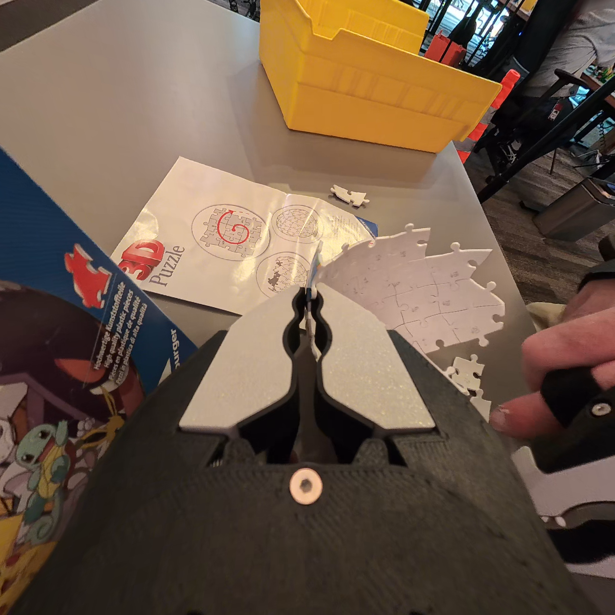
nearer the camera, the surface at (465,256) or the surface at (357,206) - the surface at (465,256)
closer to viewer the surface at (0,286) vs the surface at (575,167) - the surface at (0,286)
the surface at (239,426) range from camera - 6.3 cm
